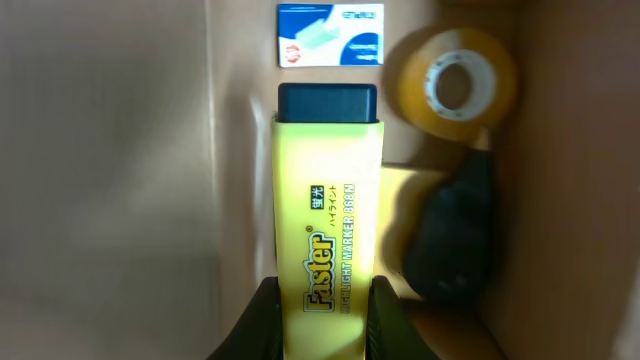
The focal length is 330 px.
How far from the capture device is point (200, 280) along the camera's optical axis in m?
0.219

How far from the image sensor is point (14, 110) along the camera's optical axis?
7.72 inches

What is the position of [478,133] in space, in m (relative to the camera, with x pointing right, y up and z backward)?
(0.086, 0.026, -0.179)

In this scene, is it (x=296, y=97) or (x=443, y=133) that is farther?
(x=443, y=133)

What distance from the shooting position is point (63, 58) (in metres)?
0.188

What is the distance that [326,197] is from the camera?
7.3 centimetres

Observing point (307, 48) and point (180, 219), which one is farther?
point (180, 219)

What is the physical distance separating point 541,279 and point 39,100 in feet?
0.959

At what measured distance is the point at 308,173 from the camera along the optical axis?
0.234 feet

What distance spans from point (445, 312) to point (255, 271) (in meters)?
0.125

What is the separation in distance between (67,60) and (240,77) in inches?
4.05

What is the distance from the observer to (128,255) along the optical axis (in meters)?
0.217

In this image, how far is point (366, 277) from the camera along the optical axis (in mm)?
80

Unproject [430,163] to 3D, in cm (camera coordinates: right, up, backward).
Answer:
(6.4, 1.0, -19.3)

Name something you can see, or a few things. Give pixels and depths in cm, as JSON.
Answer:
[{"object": "small blue-and-white packet", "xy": [330, 20], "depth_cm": 17.5}, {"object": "yellow highlighter", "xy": [328, 200], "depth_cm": 7.3}]

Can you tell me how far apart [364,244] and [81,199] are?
212 millimetres

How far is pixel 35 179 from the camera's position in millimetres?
206

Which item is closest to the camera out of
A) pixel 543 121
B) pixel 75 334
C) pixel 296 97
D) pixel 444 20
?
pixel 296 97
